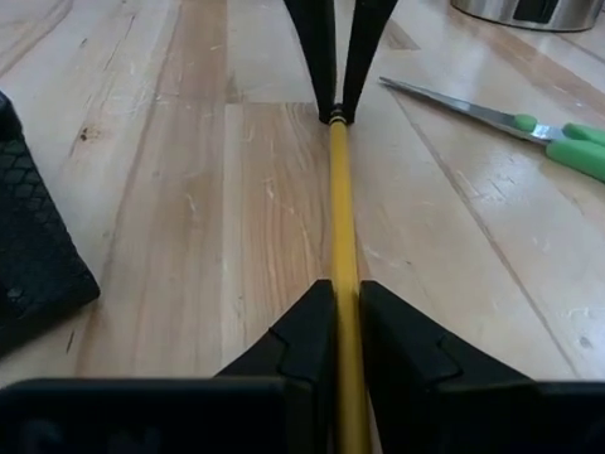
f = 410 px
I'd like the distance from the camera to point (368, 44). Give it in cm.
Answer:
11.9 centimetres, roughly.
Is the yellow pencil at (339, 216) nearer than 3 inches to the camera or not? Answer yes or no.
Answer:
No
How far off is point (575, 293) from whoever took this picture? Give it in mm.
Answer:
104 millimetres or so.
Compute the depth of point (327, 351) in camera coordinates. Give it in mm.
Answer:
66 millimetres, roughly.
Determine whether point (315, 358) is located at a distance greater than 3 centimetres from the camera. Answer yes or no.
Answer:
Yes
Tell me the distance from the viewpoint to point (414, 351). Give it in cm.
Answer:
About 6.0 centimetres from the camera.
